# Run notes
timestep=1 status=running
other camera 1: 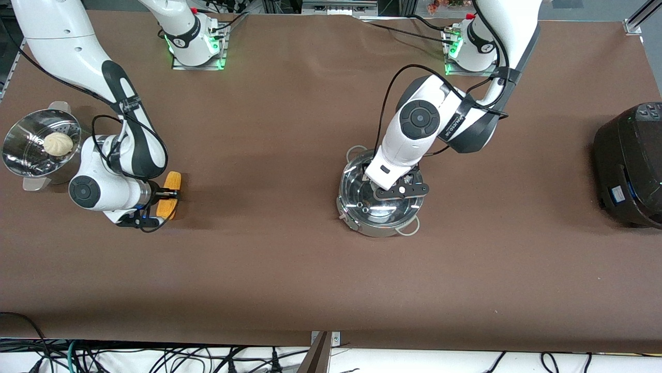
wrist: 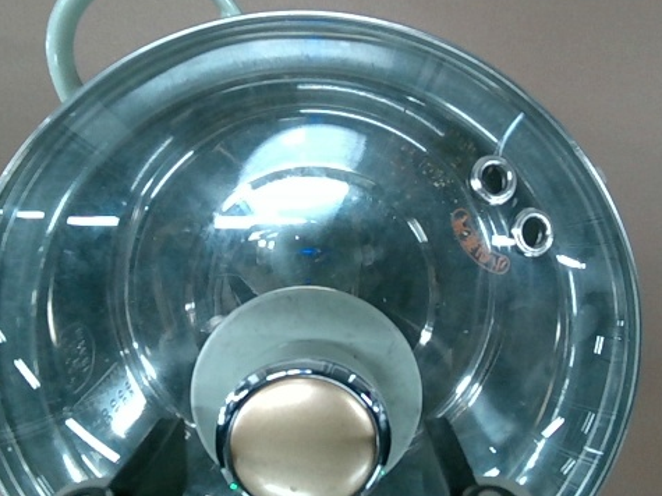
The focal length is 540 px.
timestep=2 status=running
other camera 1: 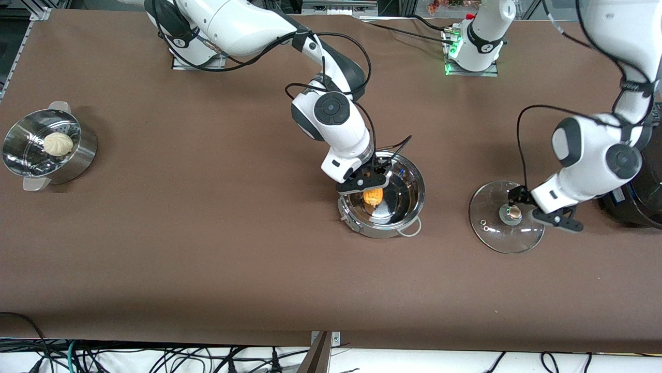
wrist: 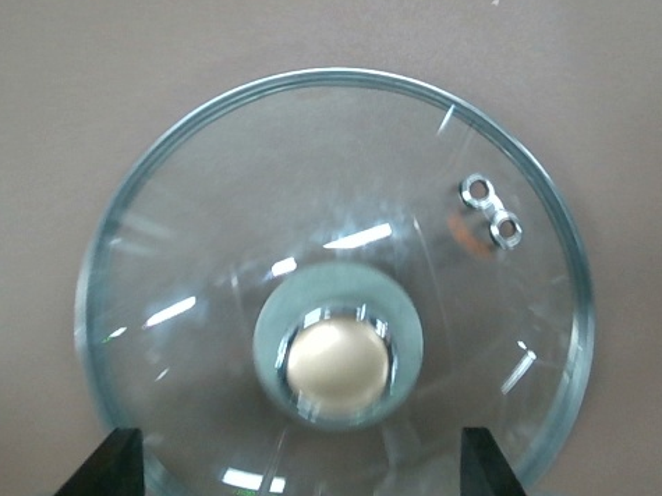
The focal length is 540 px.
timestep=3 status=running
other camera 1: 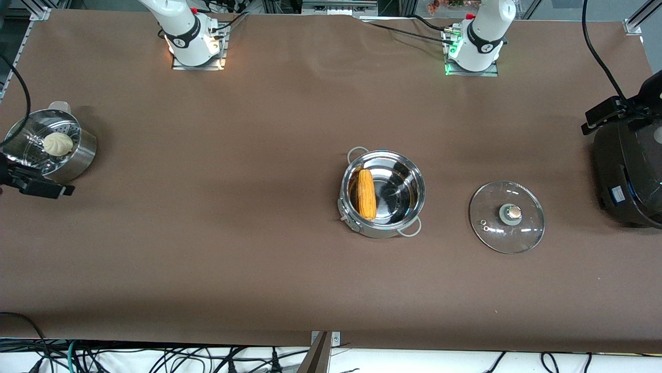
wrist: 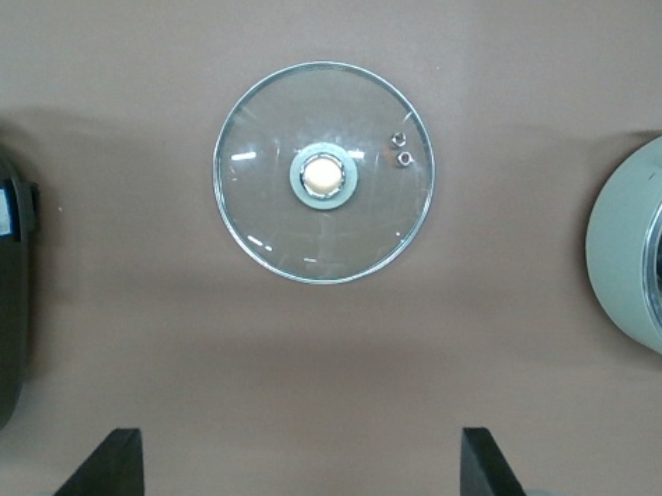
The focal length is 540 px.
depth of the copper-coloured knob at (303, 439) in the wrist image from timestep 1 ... 14.1 centimetres
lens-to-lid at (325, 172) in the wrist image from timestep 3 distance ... 54.3 centimetres
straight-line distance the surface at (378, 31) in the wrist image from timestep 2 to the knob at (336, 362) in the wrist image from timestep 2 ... 14.8 centimetres
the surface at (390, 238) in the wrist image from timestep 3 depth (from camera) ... 59.7 centimetres
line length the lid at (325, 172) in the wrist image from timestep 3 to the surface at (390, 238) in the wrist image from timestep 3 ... 11.2 centimetres
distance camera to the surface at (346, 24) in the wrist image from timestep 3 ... 56.3 centimetres
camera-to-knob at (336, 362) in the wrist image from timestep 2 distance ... 20.6 centimetres
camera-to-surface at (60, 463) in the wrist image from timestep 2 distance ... 26.2 centimetres
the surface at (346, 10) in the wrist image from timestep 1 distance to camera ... 30.1 centimetres
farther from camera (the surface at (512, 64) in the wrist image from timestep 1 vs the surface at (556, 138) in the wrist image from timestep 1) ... the surface at (512, 64) in the wrist image from timestep 1
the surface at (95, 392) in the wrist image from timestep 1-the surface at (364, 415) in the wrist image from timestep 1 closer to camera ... the surface at (364, 415) in the wrist image from timestep 1
